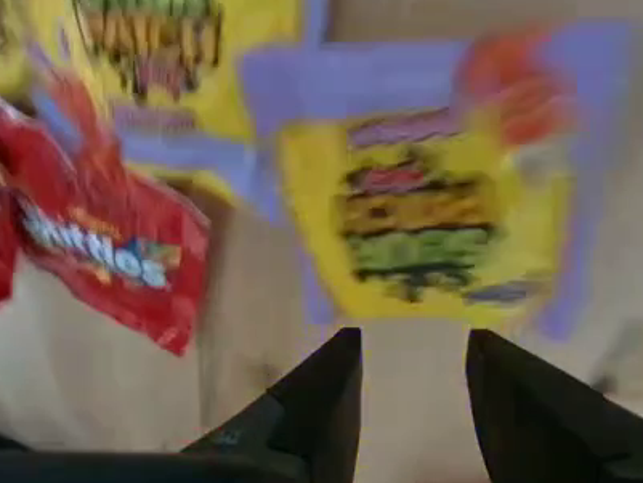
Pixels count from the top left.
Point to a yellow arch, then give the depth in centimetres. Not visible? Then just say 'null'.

null

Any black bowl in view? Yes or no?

No.

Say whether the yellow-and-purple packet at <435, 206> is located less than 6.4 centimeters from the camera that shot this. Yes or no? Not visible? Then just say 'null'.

No.

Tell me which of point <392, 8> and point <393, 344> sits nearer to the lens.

point <392, 8>

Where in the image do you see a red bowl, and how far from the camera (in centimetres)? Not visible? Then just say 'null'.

null

